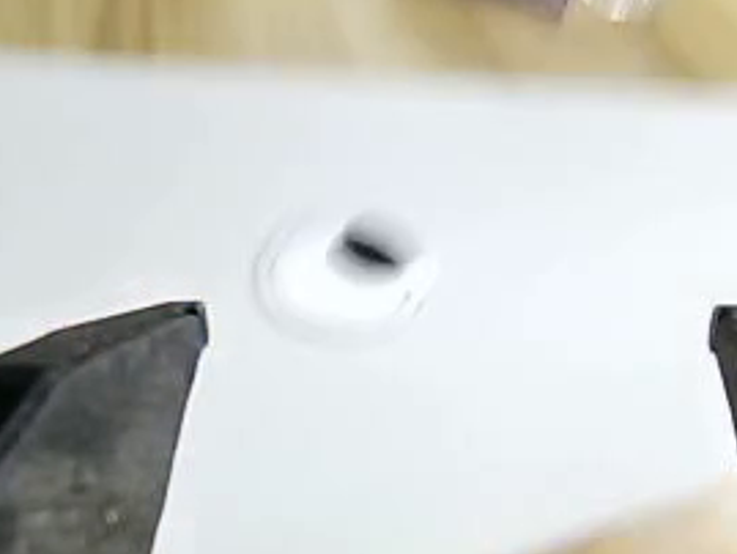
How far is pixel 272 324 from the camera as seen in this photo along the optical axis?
28.4 centimetres

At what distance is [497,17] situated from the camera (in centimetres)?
52.3

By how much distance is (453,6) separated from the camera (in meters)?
0.523

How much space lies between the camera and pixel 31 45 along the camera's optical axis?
39.5 cm

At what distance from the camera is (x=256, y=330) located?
281 mm

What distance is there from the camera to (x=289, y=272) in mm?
303

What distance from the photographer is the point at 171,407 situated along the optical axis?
0.311 ft

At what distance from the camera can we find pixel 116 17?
0.426m

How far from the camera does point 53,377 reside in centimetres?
7.2

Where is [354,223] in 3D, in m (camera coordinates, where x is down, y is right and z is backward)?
(-0.021, -0.005, -0.329)
